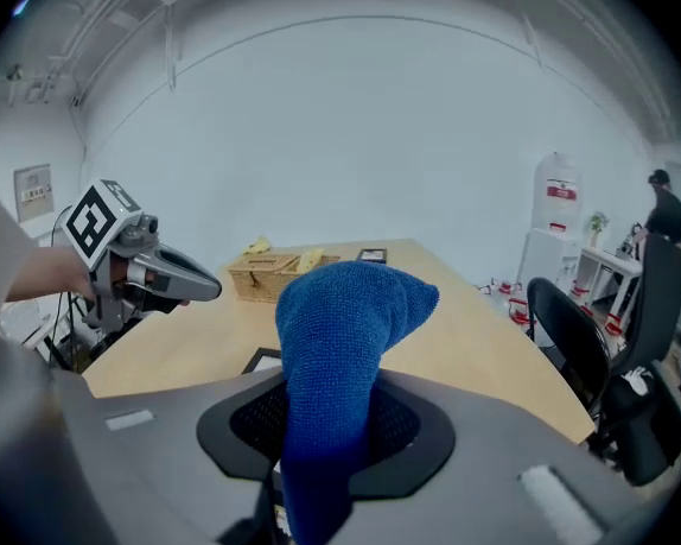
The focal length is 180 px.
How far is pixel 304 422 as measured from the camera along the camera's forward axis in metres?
0.06

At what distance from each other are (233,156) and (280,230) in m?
0.53

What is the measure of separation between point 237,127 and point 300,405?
1258mm

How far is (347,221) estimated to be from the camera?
96.4 centimetres

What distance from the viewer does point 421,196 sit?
0.89m

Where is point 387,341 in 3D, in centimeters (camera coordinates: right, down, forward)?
(2.5, 3.6, 9.0)

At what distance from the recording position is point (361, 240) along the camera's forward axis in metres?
1.00

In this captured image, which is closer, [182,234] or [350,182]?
[350,182]

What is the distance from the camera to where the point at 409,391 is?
6.7cm

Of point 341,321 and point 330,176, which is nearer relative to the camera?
point 341,321

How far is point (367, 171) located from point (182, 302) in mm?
949

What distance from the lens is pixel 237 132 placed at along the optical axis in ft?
2.56

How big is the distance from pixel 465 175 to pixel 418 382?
1162 millimetres

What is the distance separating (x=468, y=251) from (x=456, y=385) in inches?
40.67

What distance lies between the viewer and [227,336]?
0.33 metres

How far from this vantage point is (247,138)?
796mm

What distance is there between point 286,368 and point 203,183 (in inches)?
51.28

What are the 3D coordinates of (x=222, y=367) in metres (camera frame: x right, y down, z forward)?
(-0.204, 0.165, 0.252)

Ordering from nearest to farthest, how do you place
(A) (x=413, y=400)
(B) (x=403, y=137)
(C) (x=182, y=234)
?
(A) (x=413, y=400), (B) (x=403, y=137), (C) (x=182, y=234)

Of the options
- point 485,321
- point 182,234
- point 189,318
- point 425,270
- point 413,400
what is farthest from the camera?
point 182,234

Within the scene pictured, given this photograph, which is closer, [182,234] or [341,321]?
[341,321]

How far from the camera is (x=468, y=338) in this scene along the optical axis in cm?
27.8

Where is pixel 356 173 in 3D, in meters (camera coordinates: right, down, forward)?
(0.087, -0.509, 0.870)
